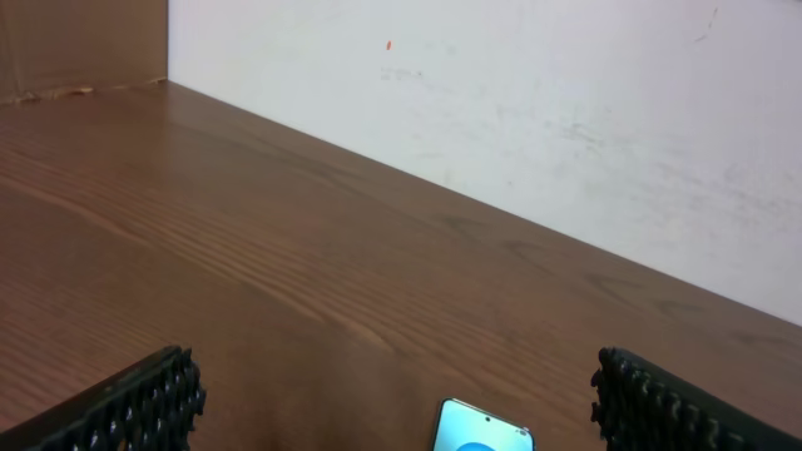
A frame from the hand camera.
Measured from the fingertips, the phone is 21.1 centimeters away.
